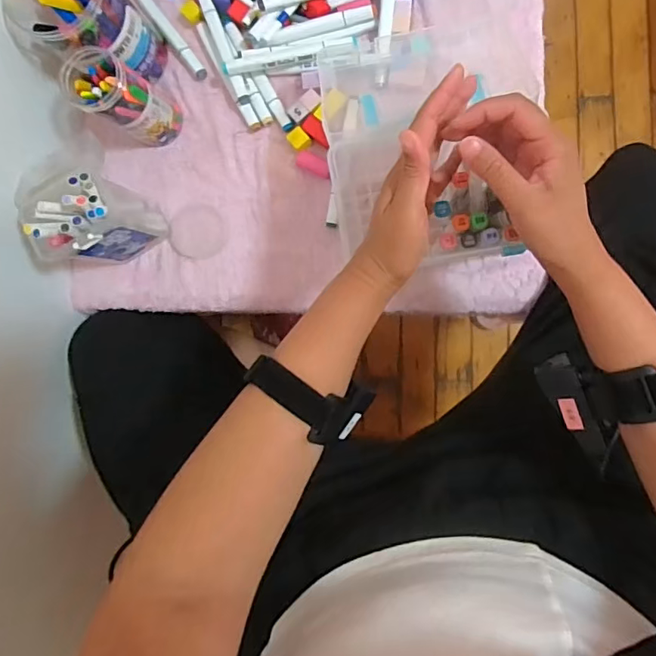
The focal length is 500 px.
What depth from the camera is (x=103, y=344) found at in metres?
0.65

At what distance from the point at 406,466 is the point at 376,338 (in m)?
0.58

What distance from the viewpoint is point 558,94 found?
3.069ft

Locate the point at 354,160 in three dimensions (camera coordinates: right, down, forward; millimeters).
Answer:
(31, -192, 541)

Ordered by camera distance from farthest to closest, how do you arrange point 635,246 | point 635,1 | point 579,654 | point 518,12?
point 635,1 > point 518,12 > point 635,246 > point 579,654

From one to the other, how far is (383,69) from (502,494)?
1.459ft

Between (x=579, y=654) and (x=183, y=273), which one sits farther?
(x=183, y=273)

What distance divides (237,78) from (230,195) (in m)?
0.14

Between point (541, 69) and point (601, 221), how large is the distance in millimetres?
192

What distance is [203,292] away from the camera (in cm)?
59.8

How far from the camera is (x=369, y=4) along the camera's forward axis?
519mm

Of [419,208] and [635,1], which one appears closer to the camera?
[419,208]

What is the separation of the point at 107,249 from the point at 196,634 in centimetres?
37.5

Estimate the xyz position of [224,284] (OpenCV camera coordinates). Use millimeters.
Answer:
(-116, -57, 591)

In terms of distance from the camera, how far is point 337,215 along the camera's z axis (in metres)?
0.56

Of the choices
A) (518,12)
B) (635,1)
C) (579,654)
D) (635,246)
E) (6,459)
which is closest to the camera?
(579,654)

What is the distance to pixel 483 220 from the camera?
1.274 feet

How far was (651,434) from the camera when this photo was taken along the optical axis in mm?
325

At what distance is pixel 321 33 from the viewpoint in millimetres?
529

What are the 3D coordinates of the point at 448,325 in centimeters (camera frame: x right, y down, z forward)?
(25.1, -1.5, 102.3)

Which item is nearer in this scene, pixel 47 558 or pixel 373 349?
pixel 47 558

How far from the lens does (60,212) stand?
1.623 ft

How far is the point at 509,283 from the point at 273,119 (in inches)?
12.83
